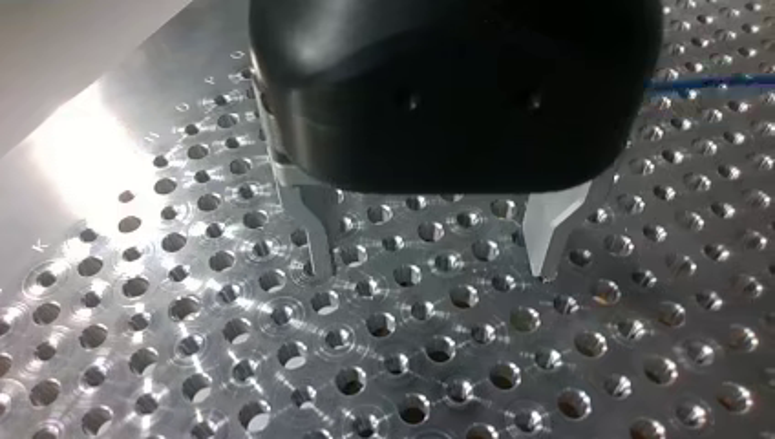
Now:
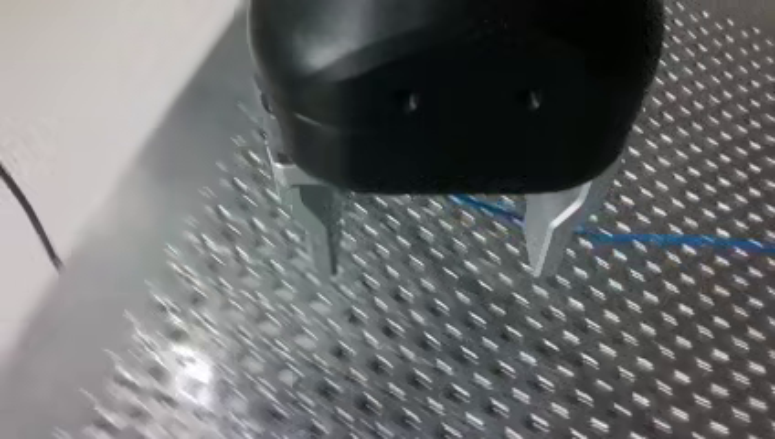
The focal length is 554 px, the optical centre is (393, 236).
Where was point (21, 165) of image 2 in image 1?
out of view
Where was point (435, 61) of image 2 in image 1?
on the gripper
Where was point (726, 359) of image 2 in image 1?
out of view
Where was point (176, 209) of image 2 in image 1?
[137, 125]
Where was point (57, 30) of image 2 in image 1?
out of view
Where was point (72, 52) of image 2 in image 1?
out of view
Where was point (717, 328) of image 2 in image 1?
out of view
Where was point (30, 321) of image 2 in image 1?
out of view
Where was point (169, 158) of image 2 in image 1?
[143, 72]
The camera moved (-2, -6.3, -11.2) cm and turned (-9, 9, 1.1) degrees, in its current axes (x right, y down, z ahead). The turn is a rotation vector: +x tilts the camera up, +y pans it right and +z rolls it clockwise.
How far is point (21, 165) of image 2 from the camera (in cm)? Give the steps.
In image 1: out of view, so can't triangulate
Depth by eye ≈ 32.1 cm
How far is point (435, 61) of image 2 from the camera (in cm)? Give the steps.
In image 1: it moves with the camera, so can't triangulate
Depth by eye ≈ 7.9 cm
